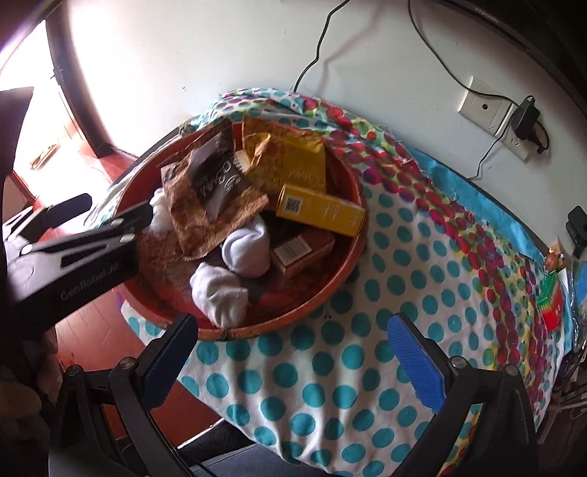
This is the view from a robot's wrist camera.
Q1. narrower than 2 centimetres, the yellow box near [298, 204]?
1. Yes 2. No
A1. 2

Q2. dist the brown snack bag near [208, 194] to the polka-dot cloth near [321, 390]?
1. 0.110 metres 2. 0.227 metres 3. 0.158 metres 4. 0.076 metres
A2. 2

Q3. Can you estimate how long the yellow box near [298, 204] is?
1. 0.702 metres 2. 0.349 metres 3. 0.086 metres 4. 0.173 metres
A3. 3

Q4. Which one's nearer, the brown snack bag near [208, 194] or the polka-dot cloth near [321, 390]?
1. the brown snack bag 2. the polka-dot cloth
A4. 2

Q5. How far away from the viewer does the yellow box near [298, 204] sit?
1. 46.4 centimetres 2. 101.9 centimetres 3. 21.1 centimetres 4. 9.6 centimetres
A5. 3

